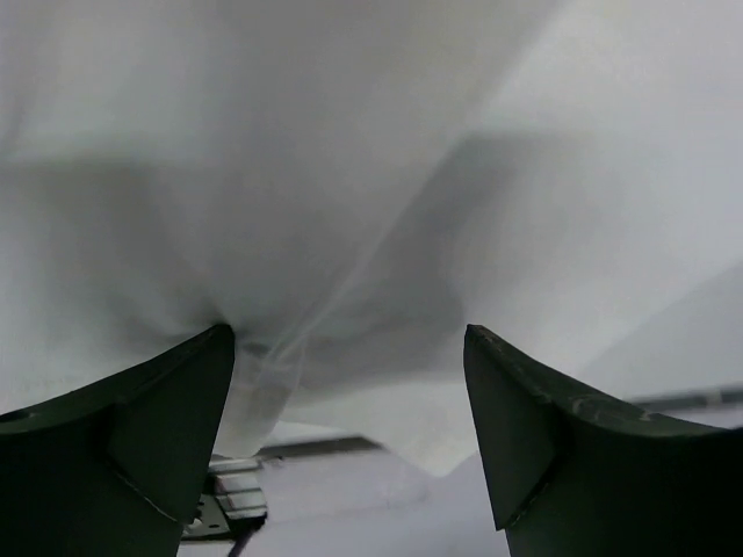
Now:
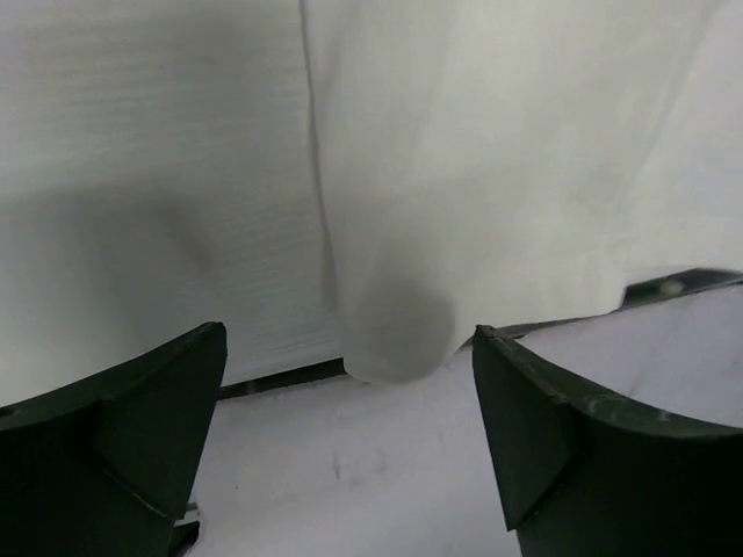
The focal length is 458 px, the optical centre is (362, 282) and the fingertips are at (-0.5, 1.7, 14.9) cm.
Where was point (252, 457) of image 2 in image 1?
[318, 489]
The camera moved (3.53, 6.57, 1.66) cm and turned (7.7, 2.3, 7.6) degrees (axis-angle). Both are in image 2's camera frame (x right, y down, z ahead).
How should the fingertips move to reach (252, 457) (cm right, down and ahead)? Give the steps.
In image 1: (318, 489)
Lens distortion: small
Without the rotation = (318, 489) rotated by (-7.7, -2.3, -7.6) degrees = (330, 575)
Parallax in y = 575 - 457 = 118 px
Pixels from centre = 575 - 282 = 293 px
Depth = (focal length * move down - pixels from centre * move ahead) / parallax = (458 * 6.57 - 293 * 1.66) / 118 = (3009.06 - 486.38) / 118 = 2522.68 / 118 = 21.4 cm
Right of the camera = (x - centre x) * depth / focal length = (252 - 362) * 21.4 / 458 = -5.1 cm
Down from the camera = (y - centre y) * depth / focal length = (457 - 282) * 21.4 / 458 = 8.2 cm
Offset = (right, down, depth) - fingertips = (-5.1, 8.2, 21.4) - (-0.5, 1.7, 14.9) = (-4.6, 6.5, 6.5) cm
Between the fingers? no
